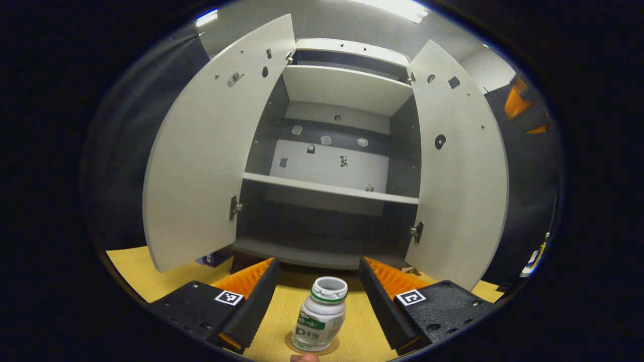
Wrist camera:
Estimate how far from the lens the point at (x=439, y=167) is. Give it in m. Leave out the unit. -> 0.301
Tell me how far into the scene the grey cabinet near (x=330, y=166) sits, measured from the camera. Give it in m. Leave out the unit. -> 0.639
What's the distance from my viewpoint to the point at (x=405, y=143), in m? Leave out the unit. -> 0.504
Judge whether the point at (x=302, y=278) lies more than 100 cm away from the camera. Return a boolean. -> false
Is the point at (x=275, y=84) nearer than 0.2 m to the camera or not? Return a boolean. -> false
